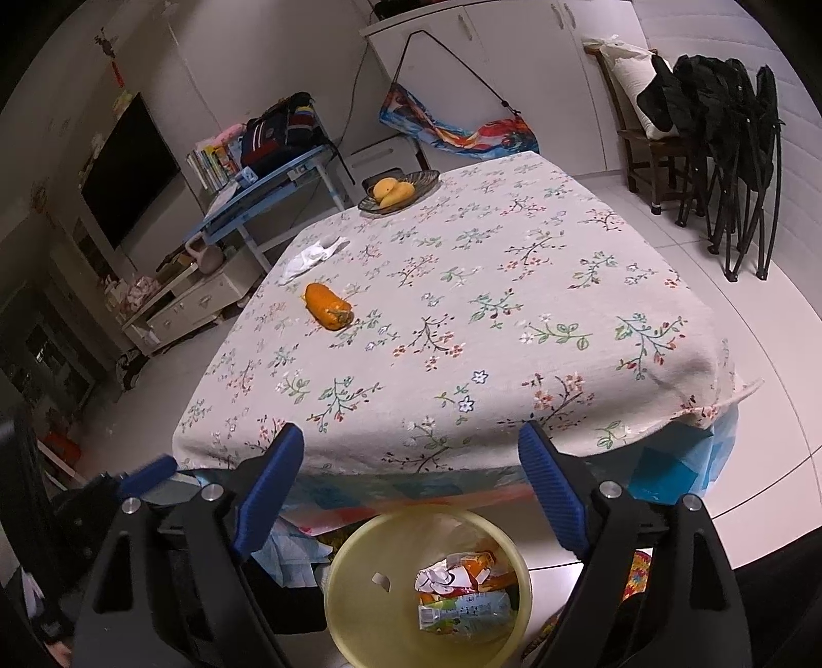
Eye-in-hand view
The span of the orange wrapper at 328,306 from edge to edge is 3.1 cm.
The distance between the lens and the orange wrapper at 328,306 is 28.7 cm.
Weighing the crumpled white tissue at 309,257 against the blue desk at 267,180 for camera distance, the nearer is the crumpled white tissue.
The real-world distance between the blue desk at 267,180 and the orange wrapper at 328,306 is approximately 102.7 cm.
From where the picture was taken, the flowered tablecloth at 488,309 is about 22.0 cm away.
